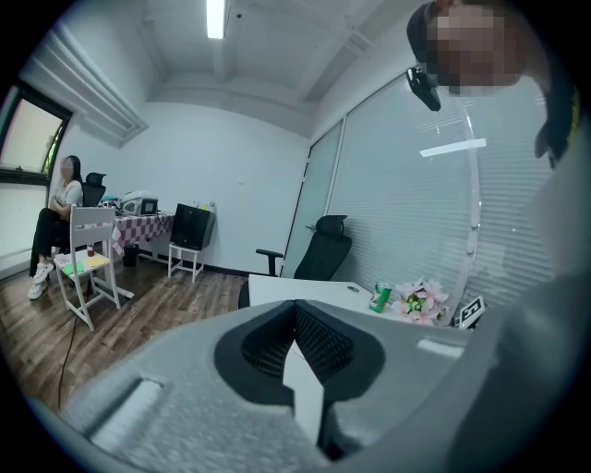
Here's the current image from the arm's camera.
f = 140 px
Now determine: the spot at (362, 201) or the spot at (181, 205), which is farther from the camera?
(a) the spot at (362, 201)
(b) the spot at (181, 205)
b
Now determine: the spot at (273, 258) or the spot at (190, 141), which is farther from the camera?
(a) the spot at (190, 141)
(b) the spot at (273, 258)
a
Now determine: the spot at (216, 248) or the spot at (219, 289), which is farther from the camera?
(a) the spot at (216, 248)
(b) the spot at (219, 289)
a
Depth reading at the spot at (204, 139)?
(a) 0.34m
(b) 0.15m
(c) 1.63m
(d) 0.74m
c
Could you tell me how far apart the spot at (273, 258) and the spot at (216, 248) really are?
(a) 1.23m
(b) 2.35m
a
